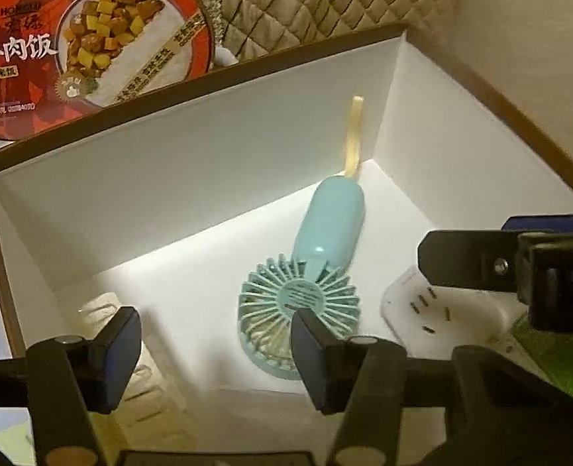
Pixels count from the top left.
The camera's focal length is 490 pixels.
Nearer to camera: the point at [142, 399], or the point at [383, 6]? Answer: The point at [142, 399] is the nearer one.
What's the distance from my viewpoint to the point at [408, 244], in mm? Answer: Approximately 315 mm.
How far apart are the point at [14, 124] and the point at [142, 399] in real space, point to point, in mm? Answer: 246 mm or so.
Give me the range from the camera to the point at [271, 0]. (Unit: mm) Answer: The point at [271, 0] sits about 435 mm away.
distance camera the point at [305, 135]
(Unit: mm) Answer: About 288 mm from the camera.
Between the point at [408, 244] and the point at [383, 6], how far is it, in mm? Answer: About 357 mm, straight-line.
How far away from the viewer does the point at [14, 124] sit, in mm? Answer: 327 mm from the camera.
